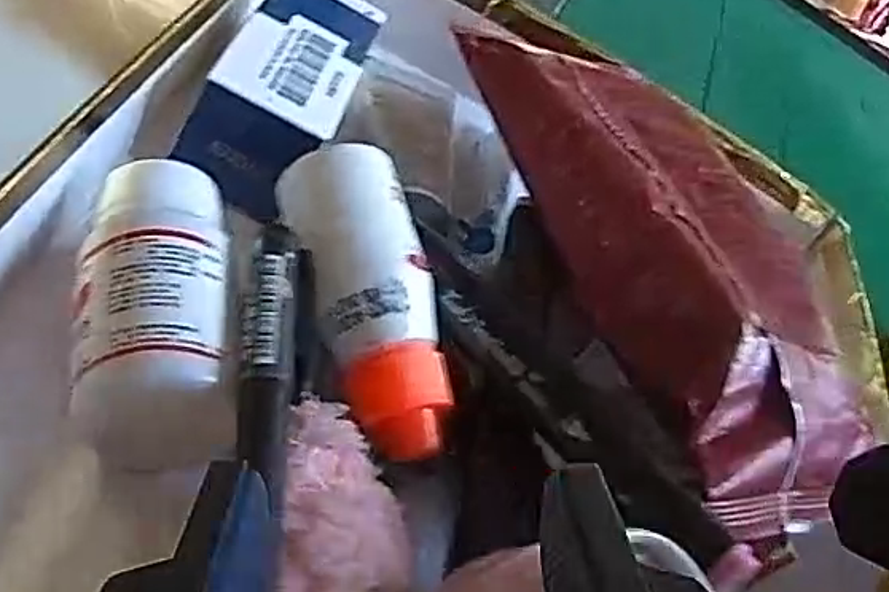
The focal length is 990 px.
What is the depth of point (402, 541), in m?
0.176
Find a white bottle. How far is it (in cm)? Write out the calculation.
Position in the image: (153, 260)
Endpoints: (74, 315), (228, 315)
Size in the image = 228 - 74 = 154 px
Real size ≈ 2.9 cm
Distance = focal length · real size / size in the image = 990 · 2.9 / 154 = 18.6 cm
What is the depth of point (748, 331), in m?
0.216
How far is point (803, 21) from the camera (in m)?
0.676
